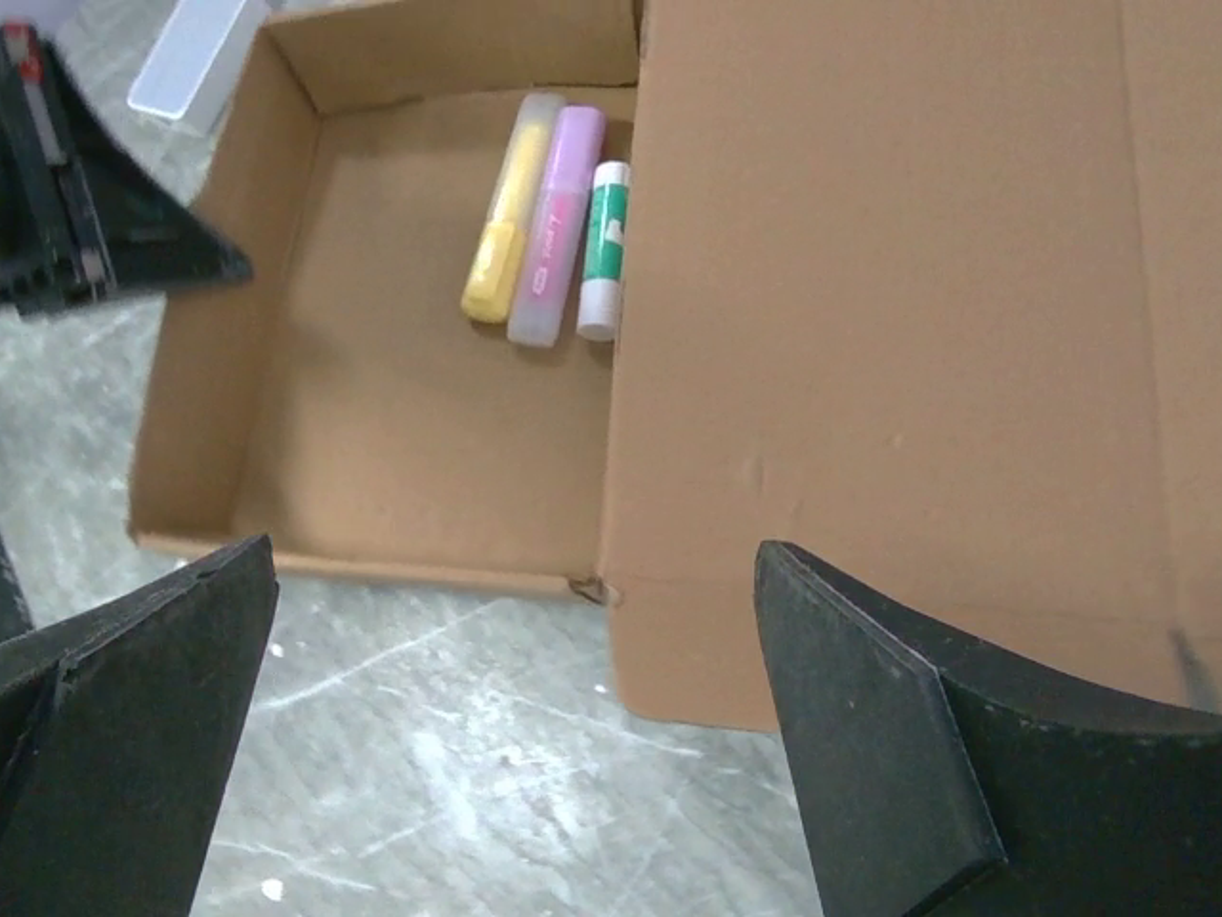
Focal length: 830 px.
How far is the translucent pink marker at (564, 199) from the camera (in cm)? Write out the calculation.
Real span ≈ 11.9 cm
Endpoints: (530, 345), (587, 107)
Span in the image = sqrt((587 - 530)^2 + (345 - 107)^2) = 245 px
Distance from the camera = focal length * real span / span in the image = 830 * 11.9 / 245 = 40.3 cm
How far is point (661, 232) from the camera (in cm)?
31.6
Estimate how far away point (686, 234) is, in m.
0.314
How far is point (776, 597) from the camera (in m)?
0.135
